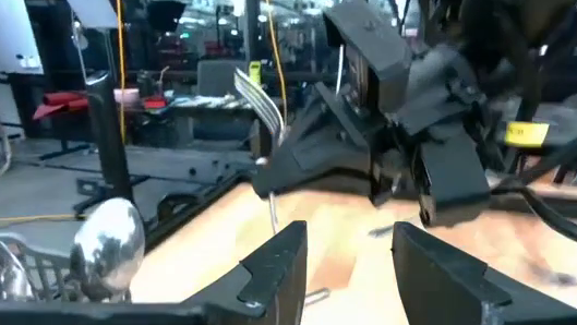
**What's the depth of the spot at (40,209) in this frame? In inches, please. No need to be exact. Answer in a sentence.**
From the viewpoint of this photo, the spot at (40,209) is 105 inches away.

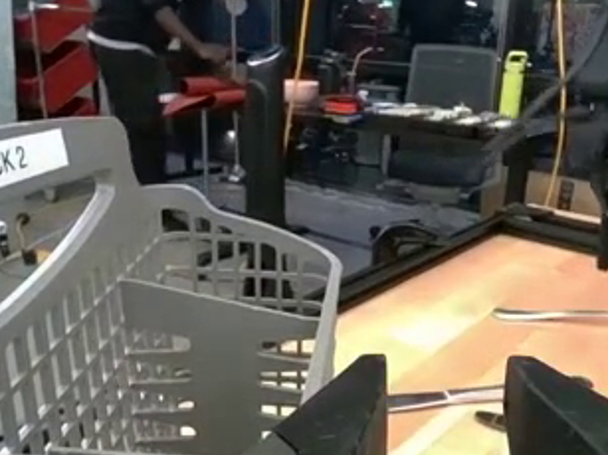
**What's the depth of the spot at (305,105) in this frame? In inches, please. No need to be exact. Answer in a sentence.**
From the viewpoint of this photo, the spot at (305,105) is 102 inches away.

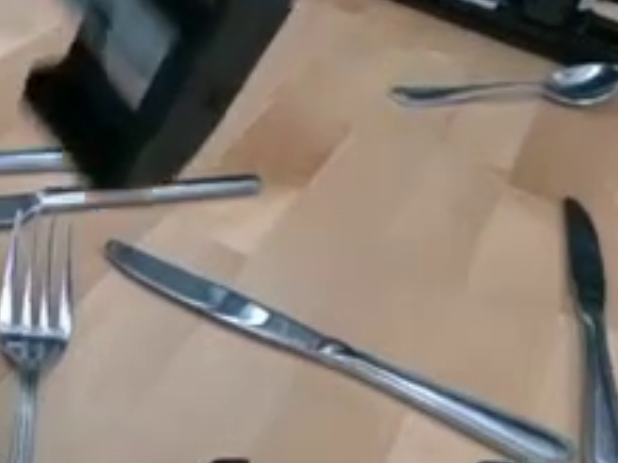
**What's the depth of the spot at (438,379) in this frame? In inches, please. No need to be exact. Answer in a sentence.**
From the viewpoint of this photo, the spot at (438,379) is 15 inches away.

